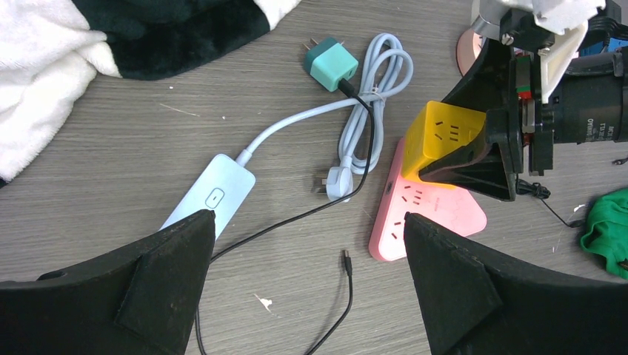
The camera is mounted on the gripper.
(1) How close are the fingertips to the teal adapter, distance-wise (cm)?
Solution: Approximately 23.0 centimeters.
